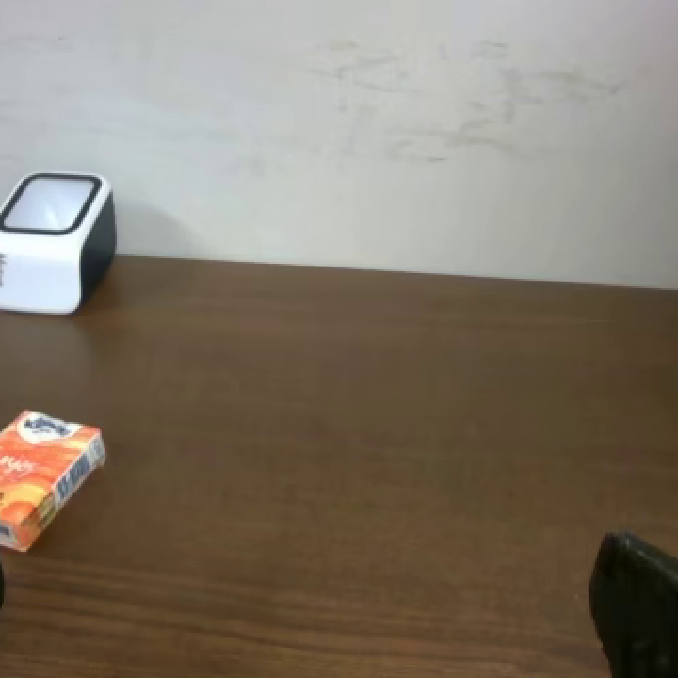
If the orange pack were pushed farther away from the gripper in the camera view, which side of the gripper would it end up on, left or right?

Left.

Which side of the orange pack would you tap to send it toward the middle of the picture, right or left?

Left.

